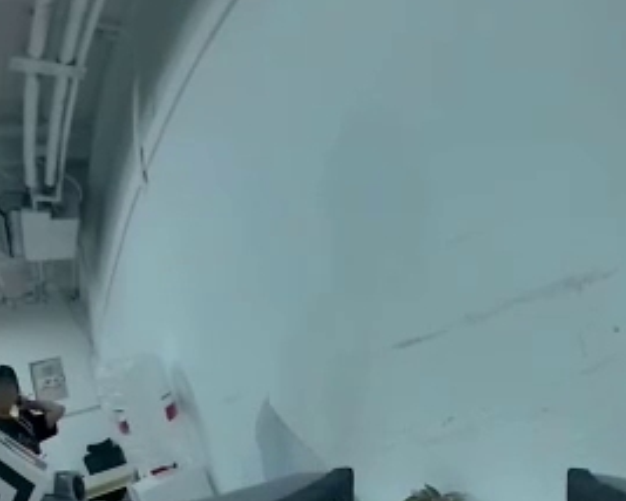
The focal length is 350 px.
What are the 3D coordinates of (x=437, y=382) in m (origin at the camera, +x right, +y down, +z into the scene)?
(0.168, 0.190, 0.461)

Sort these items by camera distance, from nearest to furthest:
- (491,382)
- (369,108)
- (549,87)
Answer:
(549,87) < (491,382) < (369,108)

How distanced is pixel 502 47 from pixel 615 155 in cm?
20.9

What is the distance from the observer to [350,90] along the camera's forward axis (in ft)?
2.00

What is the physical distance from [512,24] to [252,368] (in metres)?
0.89

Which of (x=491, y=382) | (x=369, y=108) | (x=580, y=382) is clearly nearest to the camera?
(x=580, y=382)

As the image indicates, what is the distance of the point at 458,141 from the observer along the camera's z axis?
0.44m

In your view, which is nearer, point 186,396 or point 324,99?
point 324,99

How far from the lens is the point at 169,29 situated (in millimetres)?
1658

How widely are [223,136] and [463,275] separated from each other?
2.673ft

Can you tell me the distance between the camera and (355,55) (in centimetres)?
60.6

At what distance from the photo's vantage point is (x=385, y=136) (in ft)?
1.77

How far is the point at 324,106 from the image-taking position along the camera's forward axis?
2.187 ft

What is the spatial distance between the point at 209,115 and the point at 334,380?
872mm

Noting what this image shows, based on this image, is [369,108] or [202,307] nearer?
[369,108]

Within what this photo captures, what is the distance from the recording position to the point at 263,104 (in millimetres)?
852

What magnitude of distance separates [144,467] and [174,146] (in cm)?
117.5

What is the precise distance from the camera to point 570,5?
308mm

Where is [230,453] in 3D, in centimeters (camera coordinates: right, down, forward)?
(-30.2, 63.4, 109.9)

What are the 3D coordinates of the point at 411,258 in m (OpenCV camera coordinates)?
(0.138, 0.011, 0.499)

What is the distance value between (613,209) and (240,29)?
106.3 cm

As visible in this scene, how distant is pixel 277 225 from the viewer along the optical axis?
30.92 inches
